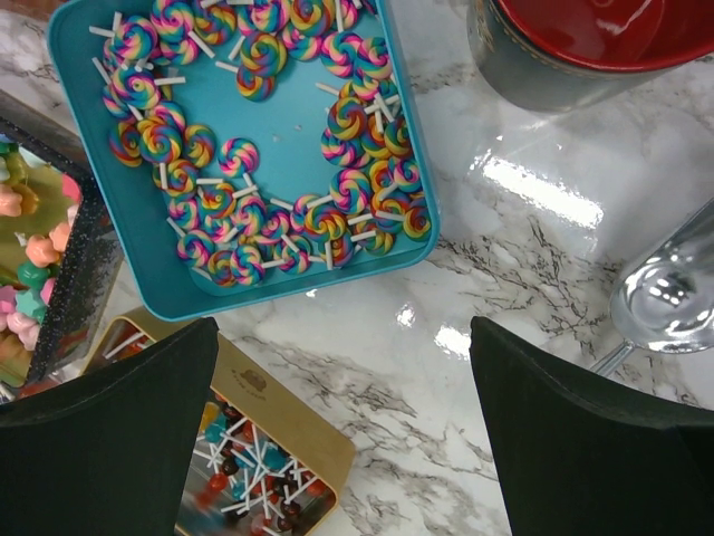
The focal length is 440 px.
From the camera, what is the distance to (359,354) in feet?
1.002

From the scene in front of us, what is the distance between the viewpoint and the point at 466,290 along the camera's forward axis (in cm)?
28.0

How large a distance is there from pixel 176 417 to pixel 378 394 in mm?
209

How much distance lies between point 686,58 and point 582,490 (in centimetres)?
13.7

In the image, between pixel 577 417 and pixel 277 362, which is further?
pixel 277 362

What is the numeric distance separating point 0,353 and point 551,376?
1.308ft

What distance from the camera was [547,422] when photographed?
0.087m

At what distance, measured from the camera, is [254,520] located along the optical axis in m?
0.343

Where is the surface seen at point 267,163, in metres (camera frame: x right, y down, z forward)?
(-0.061, -0.069, 0.285)

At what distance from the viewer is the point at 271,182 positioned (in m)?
0.287

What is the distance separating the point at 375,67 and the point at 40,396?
8.69 inches

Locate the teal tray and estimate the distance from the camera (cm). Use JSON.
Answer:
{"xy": [292, 128], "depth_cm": 27.7}

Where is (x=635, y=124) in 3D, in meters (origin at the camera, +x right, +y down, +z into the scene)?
(0.152, -0.081, 0.239)

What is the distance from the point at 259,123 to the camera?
11.03 inches

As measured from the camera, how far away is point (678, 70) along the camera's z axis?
9.06 inches

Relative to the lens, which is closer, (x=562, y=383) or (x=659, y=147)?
(x=562, y=383)

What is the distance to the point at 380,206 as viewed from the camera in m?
0.262

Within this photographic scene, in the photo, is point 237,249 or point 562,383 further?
point 237,249
